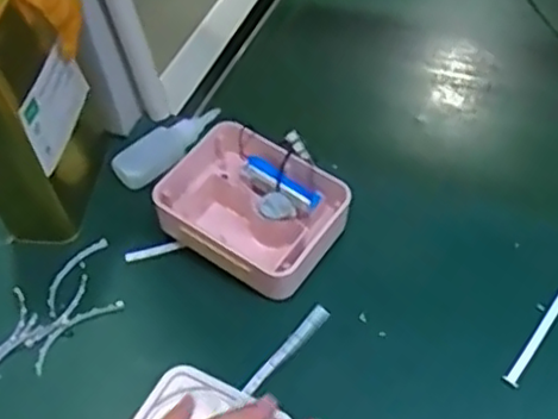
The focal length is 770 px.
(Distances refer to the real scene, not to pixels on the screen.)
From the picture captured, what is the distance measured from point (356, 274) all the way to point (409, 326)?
2.32 inches

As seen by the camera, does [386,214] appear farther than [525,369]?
Yes

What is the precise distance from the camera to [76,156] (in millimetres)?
659

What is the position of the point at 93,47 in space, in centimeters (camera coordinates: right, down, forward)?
(-14.7, -12.9, 61.2)

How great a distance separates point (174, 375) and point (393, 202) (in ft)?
0.75

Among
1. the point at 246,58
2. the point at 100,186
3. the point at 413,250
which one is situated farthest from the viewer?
the point at 246,58

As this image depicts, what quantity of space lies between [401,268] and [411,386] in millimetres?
92

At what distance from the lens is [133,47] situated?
0.64m

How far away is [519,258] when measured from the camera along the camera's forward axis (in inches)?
22.57

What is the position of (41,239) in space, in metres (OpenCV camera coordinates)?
(-0.195, 0.025, 0.632)

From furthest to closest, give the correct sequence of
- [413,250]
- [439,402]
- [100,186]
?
[100,186] > [413,250] > [439,402]

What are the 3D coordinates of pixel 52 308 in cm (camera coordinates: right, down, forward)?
(-17.1, 7.5, 58.5)

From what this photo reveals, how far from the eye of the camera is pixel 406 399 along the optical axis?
0.52m

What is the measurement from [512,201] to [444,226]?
0.243ft

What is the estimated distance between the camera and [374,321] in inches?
21.77

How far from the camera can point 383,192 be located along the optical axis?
62.9 centimetres

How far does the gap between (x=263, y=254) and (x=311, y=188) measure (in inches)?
2.46

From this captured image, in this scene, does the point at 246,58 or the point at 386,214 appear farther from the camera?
the point at 246,58

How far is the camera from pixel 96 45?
0.62 metres

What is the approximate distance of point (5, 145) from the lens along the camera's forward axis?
1.820 feet

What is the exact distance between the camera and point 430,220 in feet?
1.98

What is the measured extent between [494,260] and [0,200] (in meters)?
0.39
